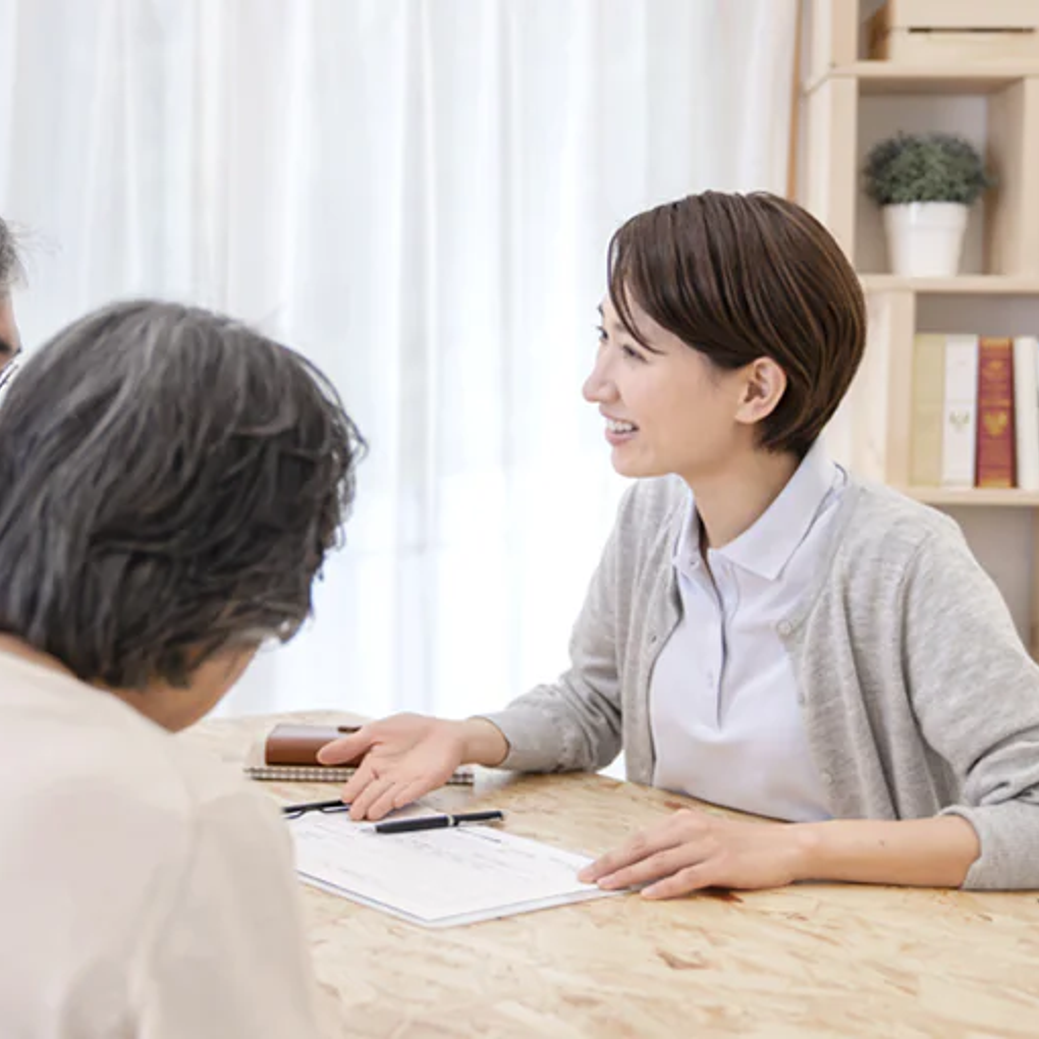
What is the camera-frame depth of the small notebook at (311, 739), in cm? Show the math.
Edge pixels: (245, 769), (475, 774)
True size across the line of sight ≈ 26.5 cm
Size in pixels = √((475 - 245)² + (774 - 769)²) = 230 px
Focal length ≈ 1550 px
Distance = focal length × true size / size in pixels = 1550 × 26.5 / 230 = 178.6 cm
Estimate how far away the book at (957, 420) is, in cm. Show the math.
Edge pixels: (961, 334), (958, 487)
True size across the line of sight ≈ 31.7 cm
Size in pixels = √((961 - 958)² + (487 - 334)²) = 153 px
Distance = focal length × true size / size in pixels = 1550 × 31.7 / 153 = 321.1 cm
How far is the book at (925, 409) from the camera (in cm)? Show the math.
Edge pixels: (929, 333), (925, 486)
True size across the line of sight ≈ 31.8 cm
Size in pixels = √((929 - 925)² + (486 - 333)²) = 153 px
Distance = focal length × true size / size in pixels = 1550 × 31.8 / 153 = 322.2 cm
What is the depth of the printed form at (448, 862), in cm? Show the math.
Edge pixels: (294, 867), (610, 893)
True size across the line of sight ≈ 29.0 cm
Size in pixels = √((610 - 294)² + (893 - 867)²) = 317 px
Distance = focal length × true size / size in pixels = 1550 × 29.0 / 317 = 141.8 cm
